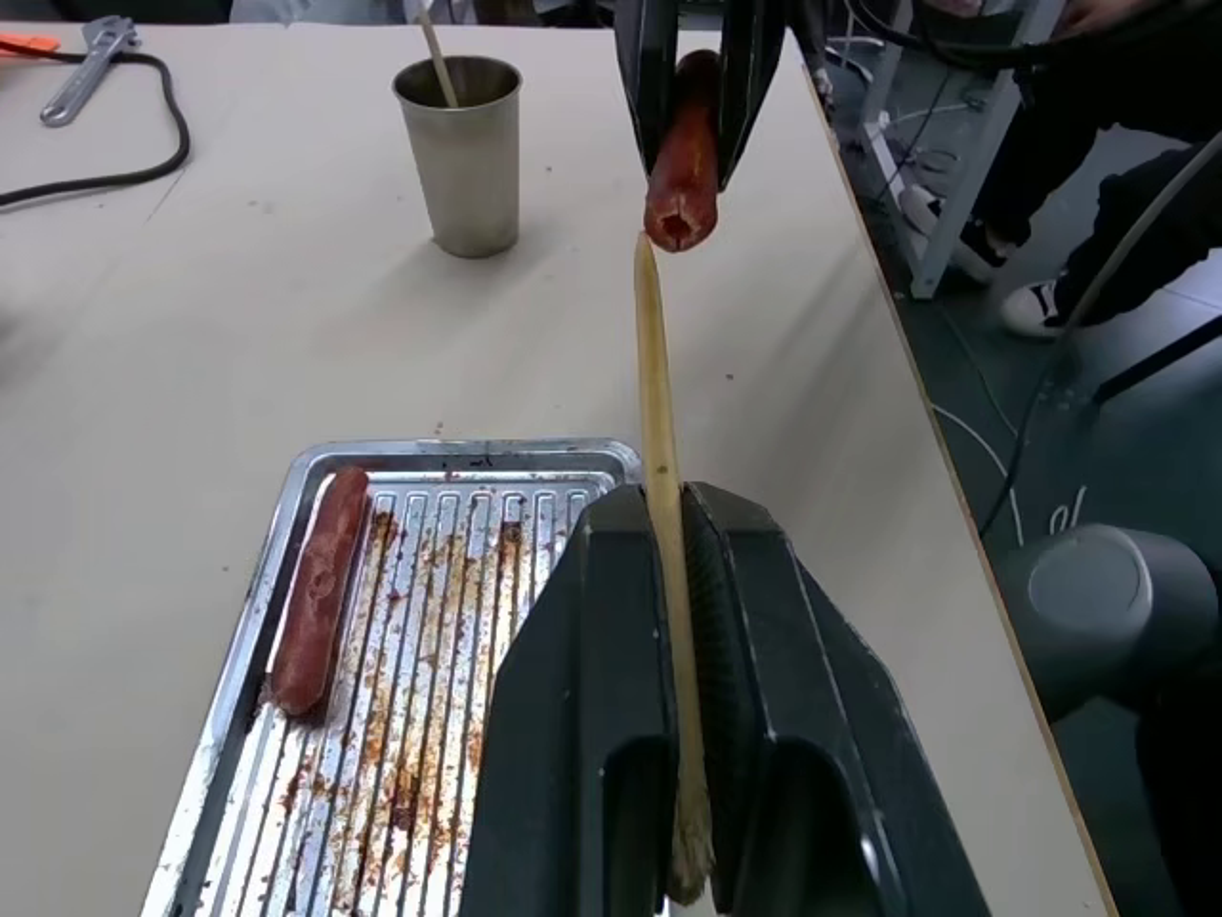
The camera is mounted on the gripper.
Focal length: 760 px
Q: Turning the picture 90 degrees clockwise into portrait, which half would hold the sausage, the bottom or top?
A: top
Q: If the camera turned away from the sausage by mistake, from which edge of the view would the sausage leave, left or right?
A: left
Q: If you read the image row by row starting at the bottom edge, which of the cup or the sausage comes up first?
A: the sausage
